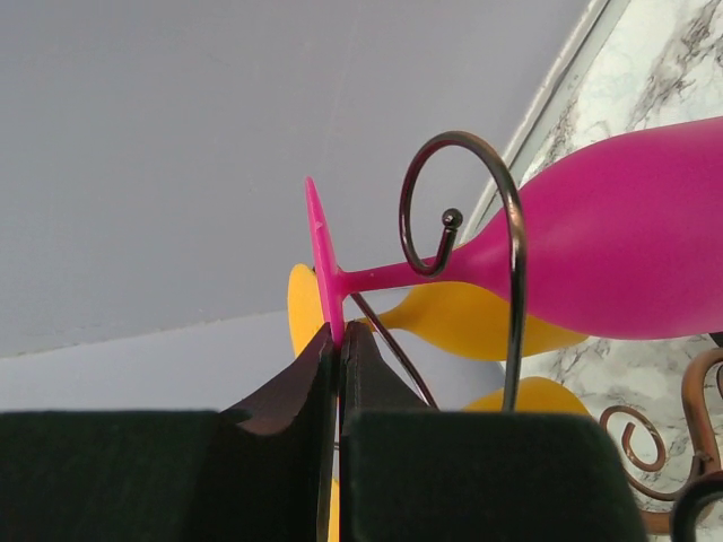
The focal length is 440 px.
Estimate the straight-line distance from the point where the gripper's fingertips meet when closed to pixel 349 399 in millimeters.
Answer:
65

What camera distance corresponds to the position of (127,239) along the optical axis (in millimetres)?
450

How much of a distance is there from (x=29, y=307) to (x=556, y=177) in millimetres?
525

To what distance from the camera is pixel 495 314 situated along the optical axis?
0.239 metres

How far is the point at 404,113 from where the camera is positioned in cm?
46.3

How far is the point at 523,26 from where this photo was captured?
0.433 m

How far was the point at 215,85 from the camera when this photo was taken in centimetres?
37.1

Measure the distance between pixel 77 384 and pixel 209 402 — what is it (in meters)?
0.146

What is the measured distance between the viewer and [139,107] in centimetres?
36.2

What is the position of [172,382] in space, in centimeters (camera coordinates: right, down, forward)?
(-22.9, 12.5, 52.3)

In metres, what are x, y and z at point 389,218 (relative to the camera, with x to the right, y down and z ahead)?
(0.031, -0.076, 0.579)

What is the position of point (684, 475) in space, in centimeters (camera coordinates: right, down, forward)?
(28.9, 18.1, 39.8)

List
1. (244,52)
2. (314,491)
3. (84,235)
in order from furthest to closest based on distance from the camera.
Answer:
(84,235), (244,52), (314,491)

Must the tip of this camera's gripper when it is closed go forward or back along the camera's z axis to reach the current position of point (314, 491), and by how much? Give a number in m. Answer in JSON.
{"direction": "back", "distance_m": 0.084}

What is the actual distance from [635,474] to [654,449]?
0.136ft

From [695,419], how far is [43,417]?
261mm

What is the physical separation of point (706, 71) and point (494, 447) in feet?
1.475

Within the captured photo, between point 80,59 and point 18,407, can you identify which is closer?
point 80,59

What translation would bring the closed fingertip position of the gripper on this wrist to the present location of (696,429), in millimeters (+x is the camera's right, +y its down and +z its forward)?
(164, 54, 58)

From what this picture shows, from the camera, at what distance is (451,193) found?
58.5 centimetres

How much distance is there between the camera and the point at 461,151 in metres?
0.535

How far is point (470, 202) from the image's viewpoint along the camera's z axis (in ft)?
2.010

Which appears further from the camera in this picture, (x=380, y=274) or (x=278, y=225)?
(x=278, y=225)

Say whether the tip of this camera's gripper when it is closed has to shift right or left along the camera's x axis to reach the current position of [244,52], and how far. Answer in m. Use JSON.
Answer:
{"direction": "left", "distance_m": 0.092}

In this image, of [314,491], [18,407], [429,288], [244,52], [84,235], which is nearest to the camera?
[314,491]

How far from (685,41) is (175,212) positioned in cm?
48.4

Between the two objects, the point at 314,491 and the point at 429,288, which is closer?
the point at 314,491
